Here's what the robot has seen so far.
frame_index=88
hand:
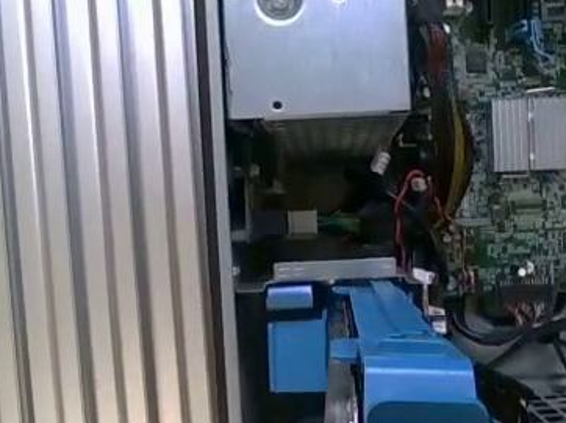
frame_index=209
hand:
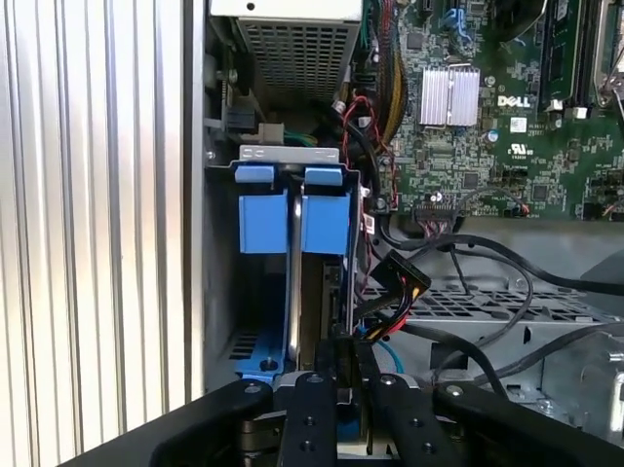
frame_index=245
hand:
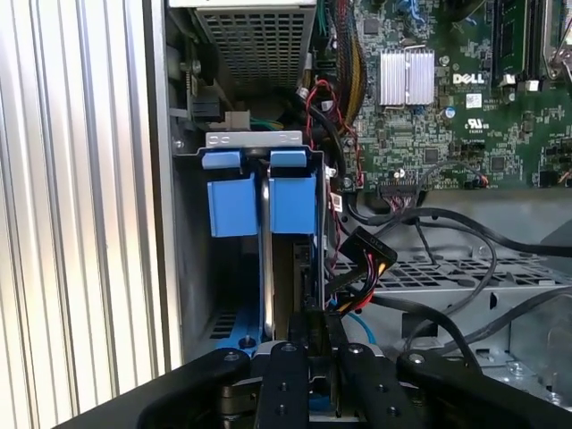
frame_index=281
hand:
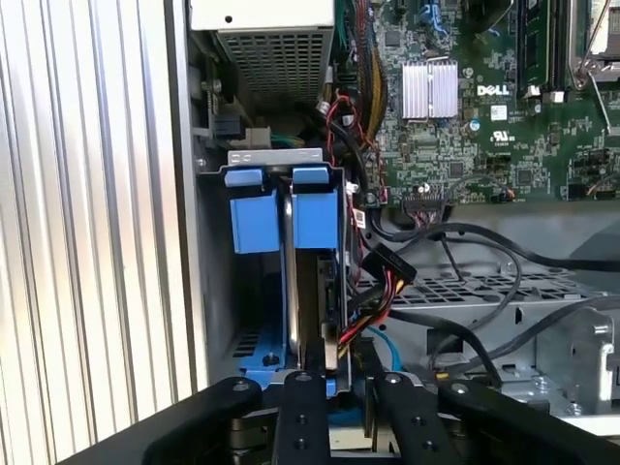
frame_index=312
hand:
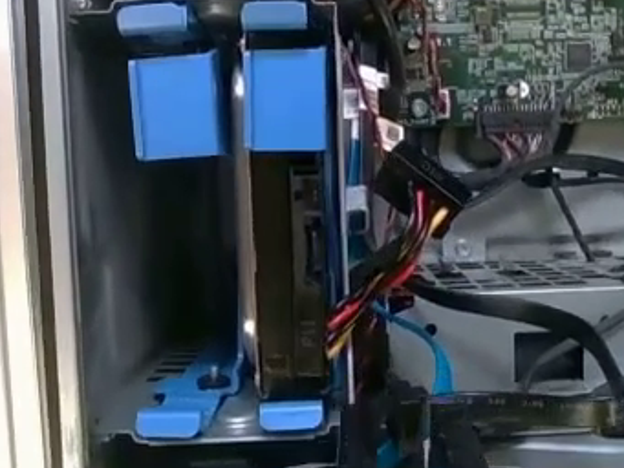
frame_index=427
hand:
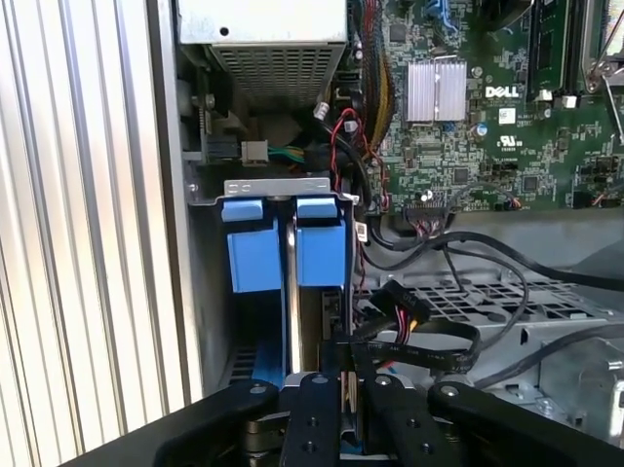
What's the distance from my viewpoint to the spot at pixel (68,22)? 0.285 meters
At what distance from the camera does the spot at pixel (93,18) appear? 0.286 meters
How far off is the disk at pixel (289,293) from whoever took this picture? 0.176 meters
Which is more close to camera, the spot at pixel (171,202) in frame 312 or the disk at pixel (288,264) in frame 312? The disk at pixel (288,264) in frame 312
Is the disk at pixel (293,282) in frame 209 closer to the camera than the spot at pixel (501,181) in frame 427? Yep
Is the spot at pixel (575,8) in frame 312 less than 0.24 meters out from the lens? Nope
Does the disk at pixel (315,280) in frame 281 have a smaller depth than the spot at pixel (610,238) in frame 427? Yep
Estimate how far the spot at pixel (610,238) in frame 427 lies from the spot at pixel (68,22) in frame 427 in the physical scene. 0.473 meters
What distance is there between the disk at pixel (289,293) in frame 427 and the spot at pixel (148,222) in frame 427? 0.186 meters
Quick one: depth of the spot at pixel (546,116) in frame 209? 0.308 meters
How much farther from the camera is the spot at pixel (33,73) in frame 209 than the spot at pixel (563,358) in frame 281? 0.089 meters
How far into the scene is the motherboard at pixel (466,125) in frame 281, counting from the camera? 0.315 meters
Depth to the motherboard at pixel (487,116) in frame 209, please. 0.306 meters
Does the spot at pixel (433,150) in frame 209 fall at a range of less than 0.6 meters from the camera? Yep
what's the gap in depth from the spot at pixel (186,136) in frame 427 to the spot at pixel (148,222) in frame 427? 0.159 meters
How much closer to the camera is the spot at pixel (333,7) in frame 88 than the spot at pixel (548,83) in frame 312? 0.104 meters
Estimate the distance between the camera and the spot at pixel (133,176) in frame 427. 0.305 meters
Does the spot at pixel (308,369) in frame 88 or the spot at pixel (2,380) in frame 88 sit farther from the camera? The spot at pixel (2,380) in frame 88
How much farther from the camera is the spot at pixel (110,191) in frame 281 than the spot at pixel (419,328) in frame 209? 0.105 meters
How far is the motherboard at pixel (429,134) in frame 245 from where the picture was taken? 0.299 meters
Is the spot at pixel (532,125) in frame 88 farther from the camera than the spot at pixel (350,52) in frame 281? Yep
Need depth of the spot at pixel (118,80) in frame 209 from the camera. 0.315 meters
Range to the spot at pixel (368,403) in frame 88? 0.099 meters
